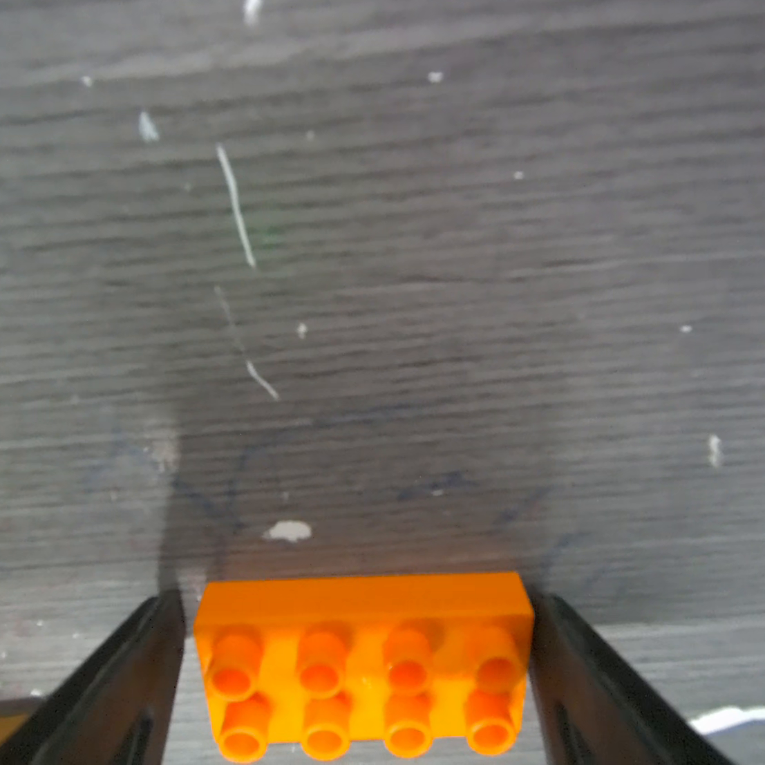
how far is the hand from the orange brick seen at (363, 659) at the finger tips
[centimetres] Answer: ~0.9 centimeters.
